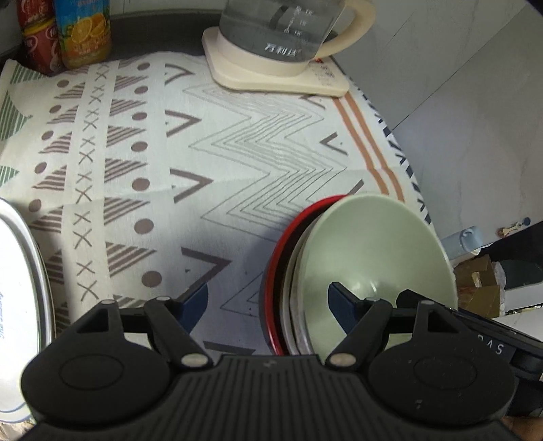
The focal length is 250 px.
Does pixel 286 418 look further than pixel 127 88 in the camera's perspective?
No

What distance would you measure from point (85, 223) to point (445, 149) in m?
1.015

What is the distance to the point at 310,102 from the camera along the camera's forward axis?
0.334 m

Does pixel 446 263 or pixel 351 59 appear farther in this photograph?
pixel 351 59

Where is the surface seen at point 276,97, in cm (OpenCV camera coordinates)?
(1.0, -17.6, 31.4)

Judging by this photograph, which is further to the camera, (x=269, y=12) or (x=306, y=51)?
(x=306, y=51)

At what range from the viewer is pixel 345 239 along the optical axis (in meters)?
0.196

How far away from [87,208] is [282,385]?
0.227m

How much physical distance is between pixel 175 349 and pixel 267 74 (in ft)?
1.079

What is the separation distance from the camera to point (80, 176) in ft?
0.644

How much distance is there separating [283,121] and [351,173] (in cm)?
10.9

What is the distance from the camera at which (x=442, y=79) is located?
2.035 feet

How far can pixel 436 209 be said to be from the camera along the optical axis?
0.823m

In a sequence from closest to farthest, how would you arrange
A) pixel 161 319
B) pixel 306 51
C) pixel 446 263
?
pixel 161 319 → pixel 446 263 → pixel 306 51

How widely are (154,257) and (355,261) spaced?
0.172 metres

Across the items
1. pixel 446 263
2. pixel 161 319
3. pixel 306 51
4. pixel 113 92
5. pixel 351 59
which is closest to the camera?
pixel 161 319

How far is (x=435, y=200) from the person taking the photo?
823mm

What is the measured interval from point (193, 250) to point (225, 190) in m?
0.067

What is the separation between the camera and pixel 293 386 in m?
0.051

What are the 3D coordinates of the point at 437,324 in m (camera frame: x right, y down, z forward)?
(0.066, 0.038, 0.077)

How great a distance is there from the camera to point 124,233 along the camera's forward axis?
7.73 inches

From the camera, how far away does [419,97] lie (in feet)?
2.362

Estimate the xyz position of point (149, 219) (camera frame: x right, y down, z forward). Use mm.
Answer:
(-107, -6, 208)
